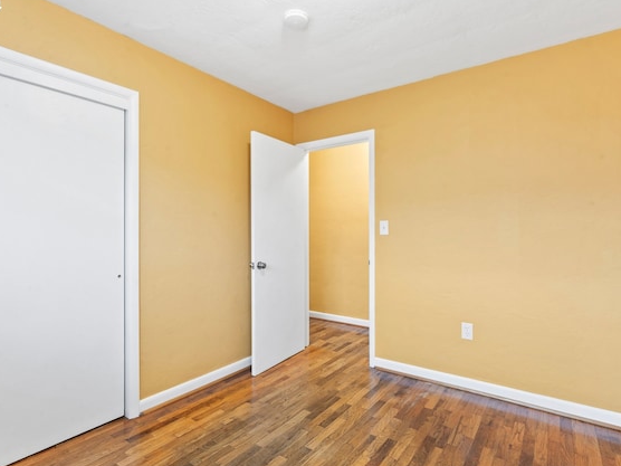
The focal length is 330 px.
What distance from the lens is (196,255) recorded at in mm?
2557

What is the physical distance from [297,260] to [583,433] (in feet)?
8.01

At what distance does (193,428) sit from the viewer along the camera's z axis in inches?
80.4

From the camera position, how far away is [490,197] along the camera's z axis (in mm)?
2491

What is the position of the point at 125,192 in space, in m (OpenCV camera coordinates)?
(-1.22, -0.26, 2.15)

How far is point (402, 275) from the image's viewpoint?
9.44 feet

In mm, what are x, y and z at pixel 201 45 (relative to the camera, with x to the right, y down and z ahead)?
(-745, -1281, 2240)

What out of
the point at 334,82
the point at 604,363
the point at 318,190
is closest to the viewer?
the point at 604,363

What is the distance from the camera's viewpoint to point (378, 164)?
3.01 m

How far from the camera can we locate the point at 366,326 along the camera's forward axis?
13.8 feet

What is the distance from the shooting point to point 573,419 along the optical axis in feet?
7.07

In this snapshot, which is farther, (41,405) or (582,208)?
(582,208)

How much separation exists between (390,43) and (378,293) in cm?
199

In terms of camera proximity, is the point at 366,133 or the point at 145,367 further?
the point at 366,133

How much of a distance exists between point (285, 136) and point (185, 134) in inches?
49.2

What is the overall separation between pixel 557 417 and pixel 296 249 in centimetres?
238

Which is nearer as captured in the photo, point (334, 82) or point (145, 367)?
point (145, 367)

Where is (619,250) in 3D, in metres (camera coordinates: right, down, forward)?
(1.95, 0.11, 2.08)

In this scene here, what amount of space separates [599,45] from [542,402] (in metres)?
2.40

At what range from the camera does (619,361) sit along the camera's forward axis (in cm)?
207

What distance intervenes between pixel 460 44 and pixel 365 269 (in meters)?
2.71

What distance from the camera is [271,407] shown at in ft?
7.54

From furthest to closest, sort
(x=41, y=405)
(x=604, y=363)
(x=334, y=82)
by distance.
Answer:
(x=334, y=82), (x=604, y=363), (x=41, y=405)
